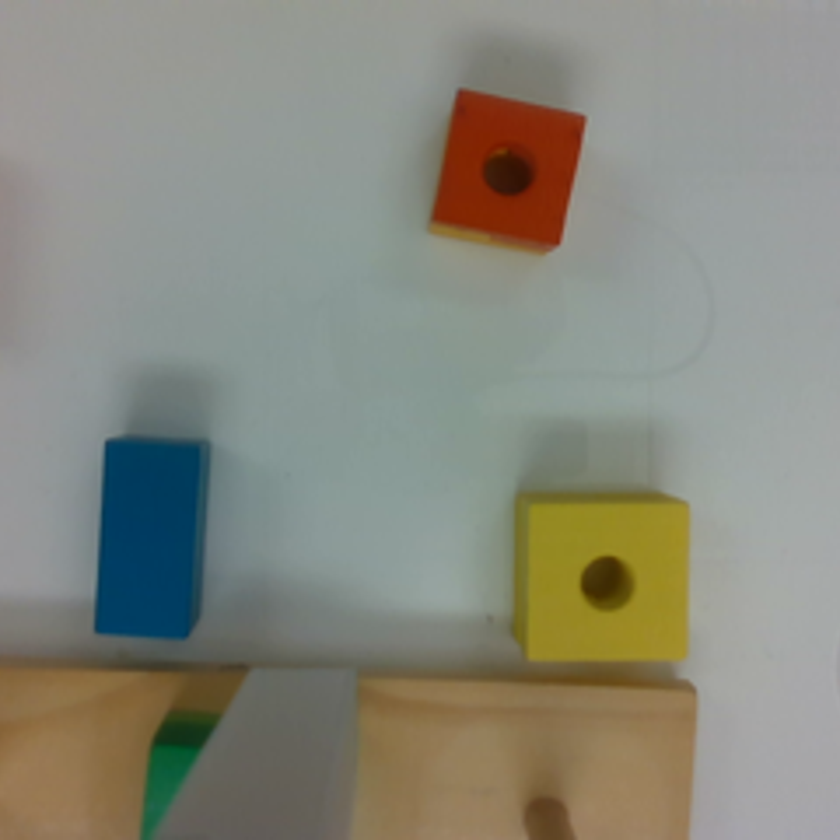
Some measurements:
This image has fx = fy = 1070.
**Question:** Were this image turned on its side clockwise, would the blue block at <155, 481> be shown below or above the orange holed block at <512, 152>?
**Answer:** above

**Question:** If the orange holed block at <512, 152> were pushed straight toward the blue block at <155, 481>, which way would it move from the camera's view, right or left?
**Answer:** left

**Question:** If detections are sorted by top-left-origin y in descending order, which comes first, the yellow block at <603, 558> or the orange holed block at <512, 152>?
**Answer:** the yellow block

